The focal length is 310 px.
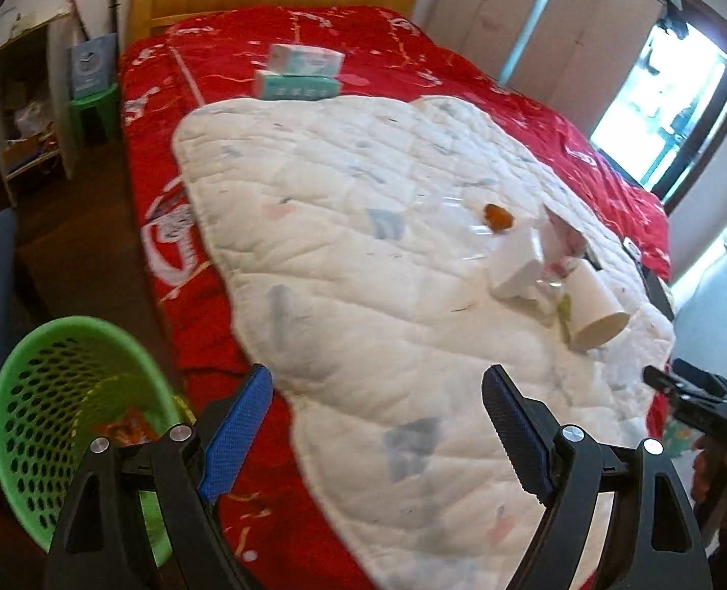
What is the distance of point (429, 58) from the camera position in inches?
46.89

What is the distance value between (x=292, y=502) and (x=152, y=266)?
0.979ft

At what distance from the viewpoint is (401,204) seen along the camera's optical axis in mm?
328

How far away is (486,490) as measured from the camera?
0.18 meters

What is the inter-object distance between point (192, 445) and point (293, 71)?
0.59 m

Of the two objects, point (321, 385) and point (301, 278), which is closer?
point (321, 385)

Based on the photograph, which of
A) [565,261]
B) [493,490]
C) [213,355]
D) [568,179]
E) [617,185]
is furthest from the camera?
[617,185]

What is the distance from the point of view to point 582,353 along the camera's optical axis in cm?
26.9

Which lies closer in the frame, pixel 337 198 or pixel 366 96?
pixel 337 198

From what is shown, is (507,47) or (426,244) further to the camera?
(507,47)

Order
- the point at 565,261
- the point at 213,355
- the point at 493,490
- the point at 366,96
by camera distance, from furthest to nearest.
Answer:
the point at 366,96
the point at 565,261
the point at 213,355
the point at 493,490

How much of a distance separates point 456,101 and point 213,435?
84.3 centimetres

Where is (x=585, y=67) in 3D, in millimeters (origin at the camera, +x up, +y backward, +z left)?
(1341, -1127, -1293)

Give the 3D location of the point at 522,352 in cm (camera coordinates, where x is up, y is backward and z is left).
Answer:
(-4.9, -24.0, -13.3)

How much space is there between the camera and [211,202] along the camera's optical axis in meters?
0.28

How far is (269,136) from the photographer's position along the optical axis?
349 mm

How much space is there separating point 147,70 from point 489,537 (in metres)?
1.25

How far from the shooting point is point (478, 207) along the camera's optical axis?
1.290ft

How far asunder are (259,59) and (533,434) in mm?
889

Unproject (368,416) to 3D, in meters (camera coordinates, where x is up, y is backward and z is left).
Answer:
(-0.077, -0.190, -0.003)

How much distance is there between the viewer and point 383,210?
0.993ft

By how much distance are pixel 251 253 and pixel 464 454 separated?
224 mm

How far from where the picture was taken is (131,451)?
6.5cm
